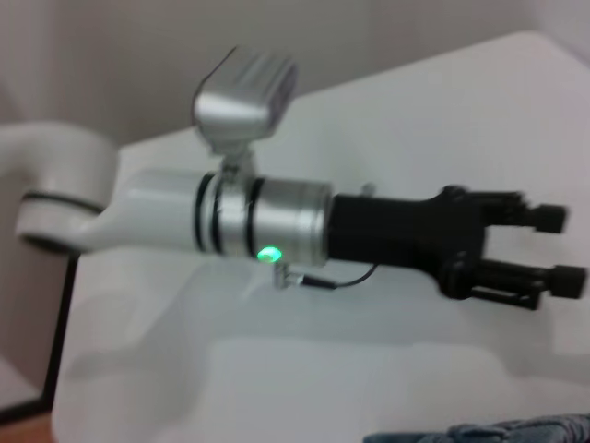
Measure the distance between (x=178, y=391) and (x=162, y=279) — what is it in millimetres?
126

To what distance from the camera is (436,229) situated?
342 mm

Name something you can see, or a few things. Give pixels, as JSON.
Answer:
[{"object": "shorts", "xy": [499, 433]}]

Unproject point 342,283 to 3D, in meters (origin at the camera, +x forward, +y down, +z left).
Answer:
(0.466, 0.051, -0.034)

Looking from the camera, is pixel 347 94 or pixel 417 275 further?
pixel 347 94

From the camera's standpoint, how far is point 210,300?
489 millimetres

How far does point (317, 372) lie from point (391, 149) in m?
0.269

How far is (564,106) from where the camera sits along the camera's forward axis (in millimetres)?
575

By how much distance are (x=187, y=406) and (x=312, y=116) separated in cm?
37.6

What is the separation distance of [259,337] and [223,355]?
0.031 meters

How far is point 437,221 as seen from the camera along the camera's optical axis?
34.5 cm

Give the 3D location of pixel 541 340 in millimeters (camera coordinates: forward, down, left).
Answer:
(392, 82, -167)

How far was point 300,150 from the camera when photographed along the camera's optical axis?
2.037 ft

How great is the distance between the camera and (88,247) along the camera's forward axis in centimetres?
36.6

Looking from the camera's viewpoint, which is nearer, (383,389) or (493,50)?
(383,389)

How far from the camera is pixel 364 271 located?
0.473 metres

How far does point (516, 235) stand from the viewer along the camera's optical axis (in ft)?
1.526
